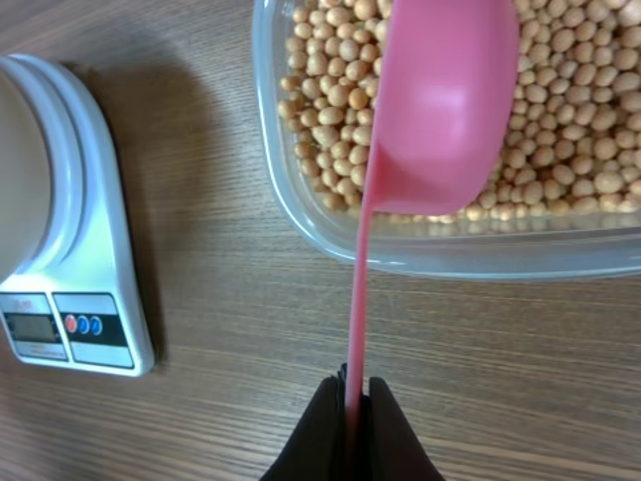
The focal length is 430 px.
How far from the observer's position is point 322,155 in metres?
0.15

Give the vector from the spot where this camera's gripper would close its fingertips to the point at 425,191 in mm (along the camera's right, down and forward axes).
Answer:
(23, -49, 28)

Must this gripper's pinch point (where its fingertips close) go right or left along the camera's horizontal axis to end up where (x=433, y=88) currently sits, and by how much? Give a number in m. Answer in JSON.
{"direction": "right", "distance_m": 0.022}

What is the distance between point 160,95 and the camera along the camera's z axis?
271 mm

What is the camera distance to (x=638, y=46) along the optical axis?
0.422 feet

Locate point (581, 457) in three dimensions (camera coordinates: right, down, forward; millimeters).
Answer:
(116, 96, 181)

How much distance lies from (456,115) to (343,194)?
0.169 feet

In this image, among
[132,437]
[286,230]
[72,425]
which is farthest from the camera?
[72,425]

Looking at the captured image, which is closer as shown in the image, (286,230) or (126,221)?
(286,230)

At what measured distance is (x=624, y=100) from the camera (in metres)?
0.13

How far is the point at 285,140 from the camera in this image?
0.495 feet

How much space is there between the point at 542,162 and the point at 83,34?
301 mm

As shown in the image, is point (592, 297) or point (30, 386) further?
point (30, 386)

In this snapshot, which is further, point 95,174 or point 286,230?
point 95,174

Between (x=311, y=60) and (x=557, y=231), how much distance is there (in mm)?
98

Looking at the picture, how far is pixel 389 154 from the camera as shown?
0.382ft

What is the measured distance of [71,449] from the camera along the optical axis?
0.38 metres

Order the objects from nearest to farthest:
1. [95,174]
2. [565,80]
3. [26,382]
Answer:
[565,80], [95,174], [26,382]

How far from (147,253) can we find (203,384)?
94 millimetres

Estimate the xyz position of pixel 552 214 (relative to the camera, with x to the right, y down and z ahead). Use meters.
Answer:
(0.077, -0.009, 0.138)

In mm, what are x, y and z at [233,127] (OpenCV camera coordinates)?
(-49, -64, 248)

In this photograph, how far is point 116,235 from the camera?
0.932 feet

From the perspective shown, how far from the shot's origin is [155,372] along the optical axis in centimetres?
31.1

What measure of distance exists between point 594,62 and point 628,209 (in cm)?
5.1

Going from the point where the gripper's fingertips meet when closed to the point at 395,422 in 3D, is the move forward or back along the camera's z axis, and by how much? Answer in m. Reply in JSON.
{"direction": "back", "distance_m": 0.024}

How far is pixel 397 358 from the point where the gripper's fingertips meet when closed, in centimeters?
13.1

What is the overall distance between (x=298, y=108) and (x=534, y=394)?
160 mm
